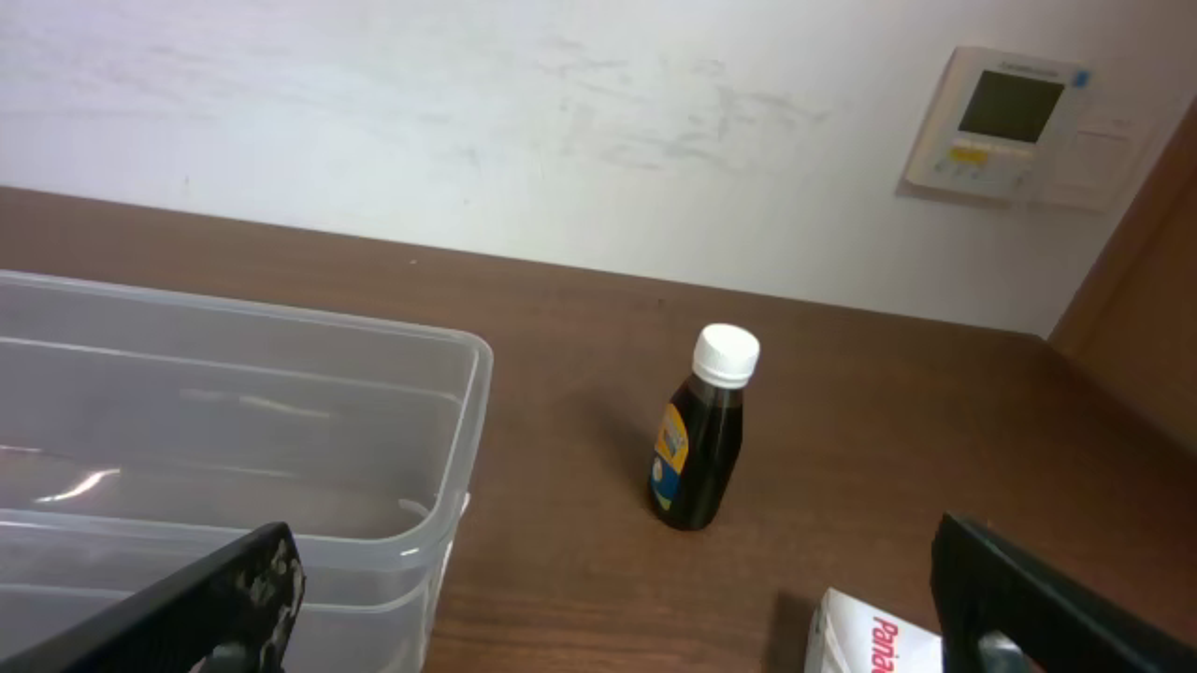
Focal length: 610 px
**Considering true physical size, which is larger: the dark bottle or the white cap at pixel (730,346)?**
dark bottle

**Moving the white cap at pixel (730,346) toward the container at pixel (210,417): is that a move to the left or to the right in this view?**
left

**From the camera's view, does the container at pixel (210,417) sit to the right or to the left of the dark bottle?**
left

